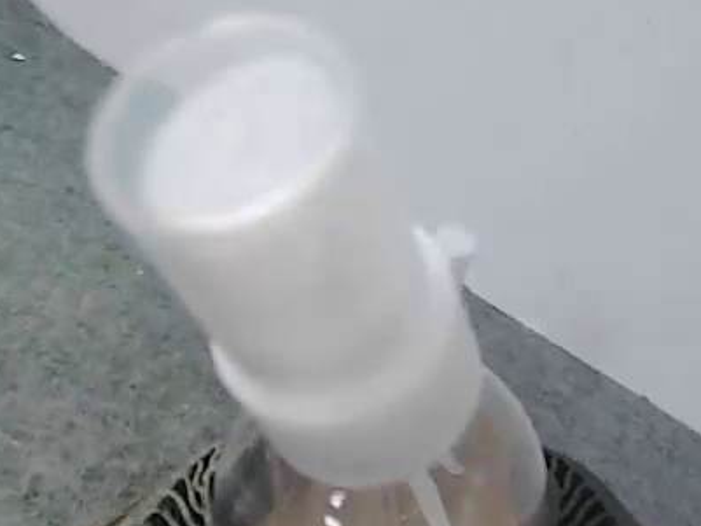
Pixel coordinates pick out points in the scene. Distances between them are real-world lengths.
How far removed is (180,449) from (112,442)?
1.13 inches

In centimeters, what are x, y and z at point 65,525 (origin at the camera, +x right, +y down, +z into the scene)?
(-11.1, 10.3, 32.0)

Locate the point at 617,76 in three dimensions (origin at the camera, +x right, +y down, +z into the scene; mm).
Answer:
(137, -96, 396)

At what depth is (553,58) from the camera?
0.415 meters

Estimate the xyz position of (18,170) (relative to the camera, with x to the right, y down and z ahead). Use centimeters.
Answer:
(-20.0, -5.6, 50.3)

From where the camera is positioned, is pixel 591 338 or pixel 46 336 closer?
pixel 46 336

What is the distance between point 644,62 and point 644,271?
116mm

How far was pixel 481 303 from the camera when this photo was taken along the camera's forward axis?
503 millimetres

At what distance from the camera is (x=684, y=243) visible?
0.409 m

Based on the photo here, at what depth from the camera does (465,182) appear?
482mm

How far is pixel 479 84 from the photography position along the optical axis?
447mm

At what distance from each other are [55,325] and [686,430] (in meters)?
0.349

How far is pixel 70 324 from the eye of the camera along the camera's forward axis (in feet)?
1.339

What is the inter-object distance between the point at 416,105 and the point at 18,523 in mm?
306

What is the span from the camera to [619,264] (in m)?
0.438

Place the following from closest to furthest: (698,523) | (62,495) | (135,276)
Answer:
(62,495)
(698,523)
(135,276)

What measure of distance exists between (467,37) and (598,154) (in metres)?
0.098

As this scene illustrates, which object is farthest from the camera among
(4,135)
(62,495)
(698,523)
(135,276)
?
(4,135)

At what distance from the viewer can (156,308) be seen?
42.9 cm

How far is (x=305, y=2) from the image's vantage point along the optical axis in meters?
0.500

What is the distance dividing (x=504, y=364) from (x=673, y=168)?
147 mm

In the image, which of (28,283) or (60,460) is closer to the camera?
(60,460)

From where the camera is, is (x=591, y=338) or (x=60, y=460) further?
(x=591, y=338)
